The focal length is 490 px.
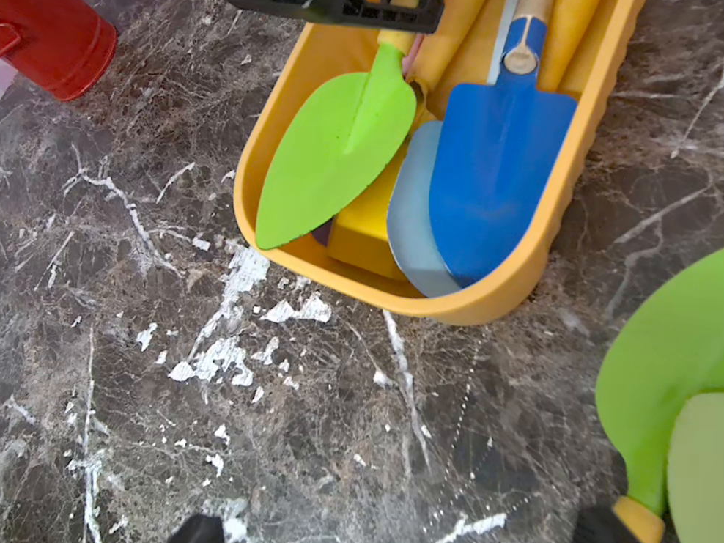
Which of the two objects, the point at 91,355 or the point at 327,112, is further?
the point at 91,355

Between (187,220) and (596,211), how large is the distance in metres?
0.28

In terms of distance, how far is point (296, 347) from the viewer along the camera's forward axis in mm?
288

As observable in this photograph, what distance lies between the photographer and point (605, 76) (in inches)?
7.19

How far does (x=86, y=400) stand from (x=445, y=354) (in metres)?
0.26

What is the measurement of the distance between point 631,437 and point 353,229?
0.532 ft

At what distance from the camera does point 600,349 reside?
214 millimetres

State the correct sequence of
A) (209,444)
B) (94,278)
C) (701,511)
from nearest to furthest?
(701,511) < (209,444) < (94,278)

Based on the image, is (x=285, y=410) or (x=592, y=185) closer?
(x=592, y=185)

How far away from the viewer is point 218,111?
39.8cm

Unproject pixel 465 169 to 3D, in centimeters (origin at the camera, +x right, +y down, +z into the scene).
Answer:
(4.9, -4.4, 22.7)

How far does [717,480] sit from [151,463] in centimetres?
29.4

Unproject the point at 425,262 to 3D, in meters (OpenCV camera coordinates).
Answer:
(0.030, -0.004, 0.224)

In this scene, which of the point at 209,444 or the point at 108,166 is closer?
the point at 209,444

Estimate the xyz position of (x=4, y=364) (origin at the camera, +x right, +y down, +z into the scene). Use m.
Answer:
(-0.288, 0.070, 0.417)

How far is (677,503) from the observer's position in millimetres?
172

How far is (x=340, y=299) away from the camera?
0.935 feet

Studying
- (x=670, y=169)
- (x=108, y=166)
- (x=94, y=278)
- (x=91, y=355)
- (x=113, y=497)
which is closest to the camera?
(x=670, y=169)

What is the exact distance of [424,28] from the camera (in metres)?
0.22

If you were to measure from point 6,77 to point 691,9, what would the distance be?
0.73m

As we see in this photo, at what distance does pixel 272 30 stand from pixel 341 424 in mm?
298

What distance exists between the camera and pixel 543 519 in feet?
0.67

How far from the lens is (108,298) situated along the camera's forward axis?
0.38 metres
